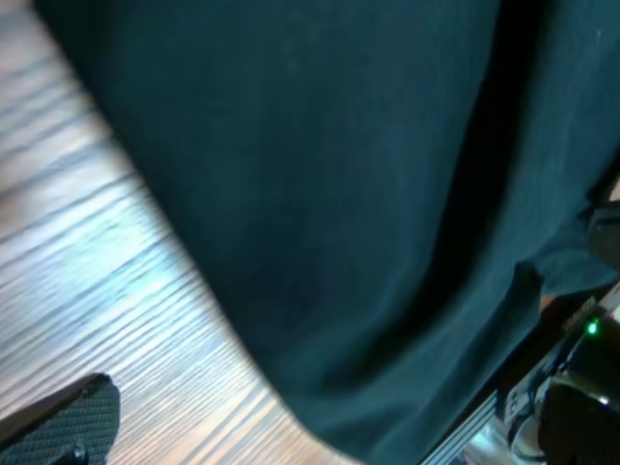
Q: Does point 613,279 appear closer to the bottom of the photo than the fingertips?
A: No
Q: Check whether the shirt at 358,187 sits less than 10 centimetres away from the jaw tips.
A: Yes
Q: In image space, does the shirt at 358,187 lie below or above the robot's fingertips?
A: Above
